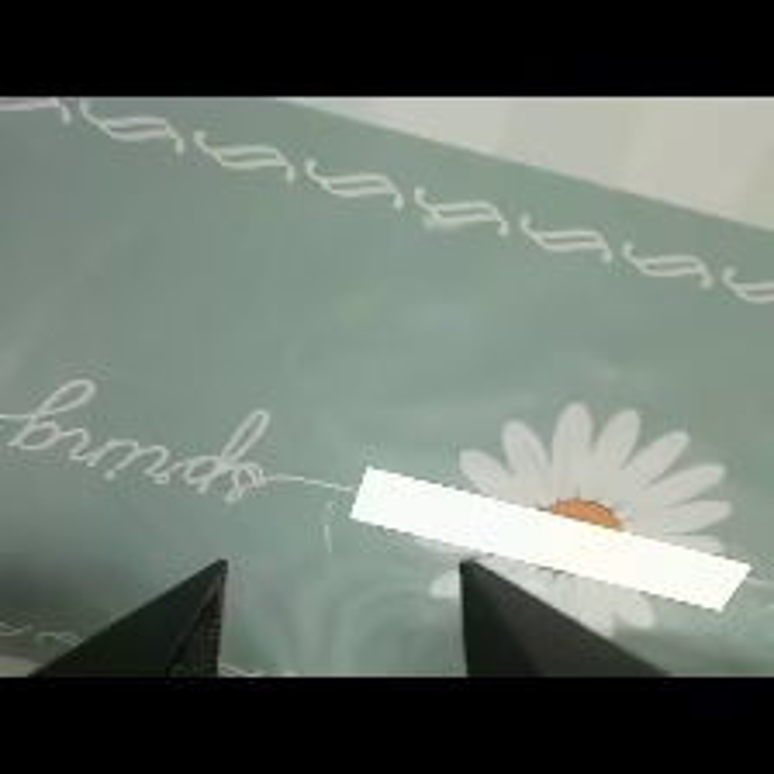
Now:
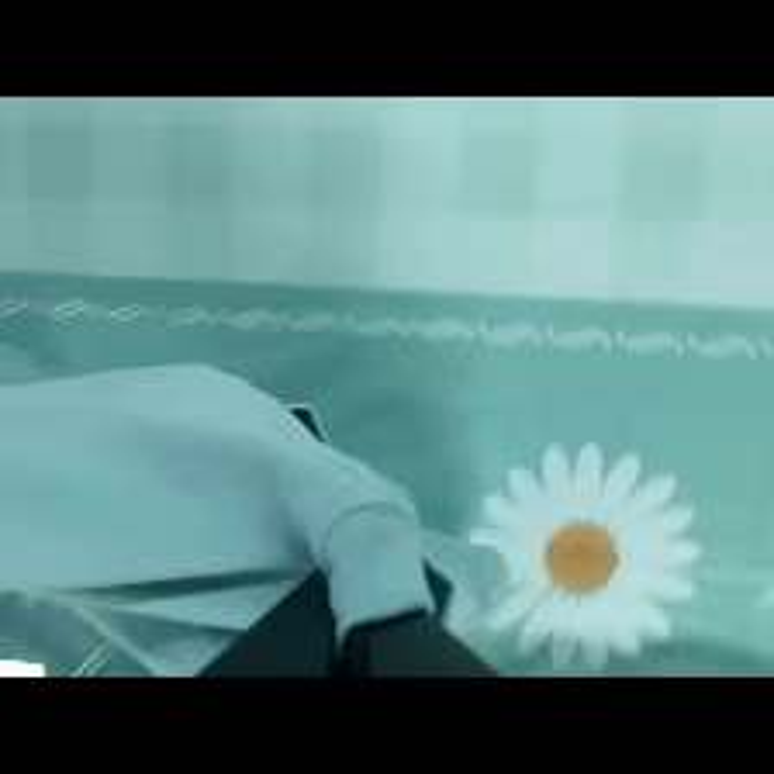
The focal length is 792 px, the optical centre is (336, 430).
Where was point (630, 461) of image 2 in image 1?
[674, 433]
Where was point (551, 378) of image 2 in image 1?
[602, 307]
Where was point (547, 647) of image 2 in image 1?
hidden
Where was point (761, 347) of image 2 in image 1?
out of view
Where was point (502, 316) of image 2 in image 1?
[558, 202]
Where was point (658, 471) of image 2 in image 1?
[705, 450]
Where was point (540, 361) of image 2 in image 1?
[595, 280]
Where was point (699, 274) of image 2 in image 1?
out of view
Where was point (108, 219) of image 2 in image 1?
out of view
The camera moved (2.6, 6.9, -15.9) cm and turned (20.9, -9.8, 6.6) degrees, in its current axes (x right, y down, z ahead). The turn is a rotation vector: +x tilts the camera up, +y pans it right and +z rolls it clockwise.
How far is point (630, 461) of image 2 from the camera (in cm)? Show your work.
Same point in image 1: (674, 433)
Lens distortion: small
With the camera's turn undone = (674, 433) rotated by (-20.9, 9.8, -6.6) degrees = (895, 695)
Disparity in x = 895 − 630 = 265 px
Pixels from centre = 895 − 336 = 559 px
Depth = (focal length × move right − pixels from centre × move ahead) ÷ disparity = (792 × 2.6 − 559 × (-15.9)) ÷ 265 = (2059.2 − (-8888.1)) ÷ 265 = 10947.3 ÷ 265 = 41.3 cm
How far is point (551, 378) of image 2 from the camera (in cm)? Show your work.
Same point in image 1: (602, 307)
Lens distortion: small
With the camera's turn undone = (602, 307) rotated by (-20.9, 9.8, -6.6) degrees = (765, 560)
Disparity in x = 765 − 551 = 214 px
Pixels from centre = 765 − 336 = 429 px
Depth = (focal length × move right − pixels from centre × move ahead) ÷ disparity = (792 × 2.6 − 429 × (-15.9)) ÷ 214 = (2059.2 − (-6821.1)) ÷ 214 = 8880.3 ÷ 214 = 41.5 cm
